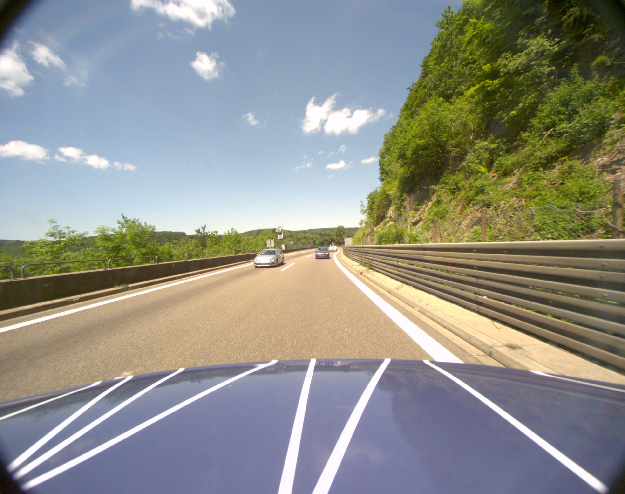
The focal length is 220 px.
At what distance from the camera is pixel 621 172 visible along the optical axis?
18.2 ft

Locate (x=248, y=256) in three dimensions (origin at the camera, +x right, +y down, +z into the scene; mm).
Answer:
(-7291, 812, 24545)

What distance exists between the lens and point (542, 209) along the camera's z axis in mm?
6754

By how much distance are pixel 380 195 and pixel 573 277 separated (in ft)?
174

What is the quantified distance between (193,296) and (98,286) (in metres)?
3.49

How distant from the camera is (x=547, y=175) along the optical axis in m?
7.30

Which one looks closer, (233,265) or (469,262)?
(469,262)

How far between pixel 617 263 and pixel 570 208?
502 cm

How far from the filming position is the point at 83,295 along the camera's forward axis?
7.46 meters

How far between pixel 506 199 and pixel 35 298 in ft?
50.1

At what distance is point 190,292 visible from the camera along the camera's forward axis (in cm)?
863

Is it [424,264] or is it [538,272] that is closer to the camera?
[538,272]

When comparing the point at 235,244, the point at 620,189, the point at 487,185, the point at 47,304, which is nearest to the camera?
the point at 620,189

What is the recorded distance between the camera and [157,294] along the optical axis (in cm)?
835

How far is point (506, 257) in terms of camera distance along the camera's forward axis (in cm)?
327

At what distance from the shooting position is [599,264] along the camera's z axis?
2.20 meters

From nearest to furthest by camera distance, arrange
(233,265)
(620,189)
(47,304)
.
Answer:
(620,189)
(47,304)
(233,265)

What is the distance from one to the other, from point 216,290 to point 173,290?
6.12ft

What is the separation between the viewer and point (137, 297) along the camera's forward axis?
7.86m

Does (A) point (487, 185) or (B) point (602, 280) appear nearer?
(B) point (602, 280)

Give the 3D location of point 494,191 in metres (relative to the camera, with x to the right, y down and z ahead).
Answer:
(7.46, -2.40, 9.06)

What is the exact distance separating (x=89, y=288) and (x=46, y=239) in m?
9.81

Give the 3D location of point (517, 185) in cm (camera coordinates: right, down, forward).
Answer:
(853, -268, 917)
